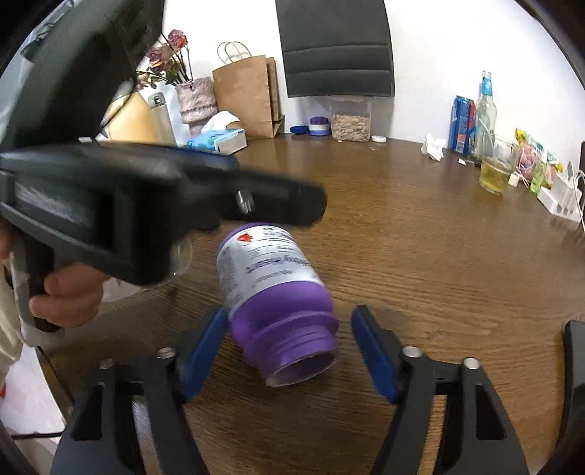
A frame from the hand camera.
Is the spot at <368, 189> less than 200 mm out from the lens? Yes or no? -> No
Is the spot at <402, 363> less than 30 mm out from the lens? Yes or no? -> No
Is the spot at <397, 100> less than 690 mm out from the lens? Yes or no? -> Yes
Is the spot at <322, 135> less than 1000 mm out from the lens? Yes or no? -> Yes
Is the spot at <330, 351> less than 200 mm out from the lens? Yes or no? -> Yes
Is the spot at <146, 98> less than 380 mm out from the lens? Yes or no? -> No
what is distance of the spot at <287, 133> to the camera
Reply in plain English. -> I'd estimate 619 mm.
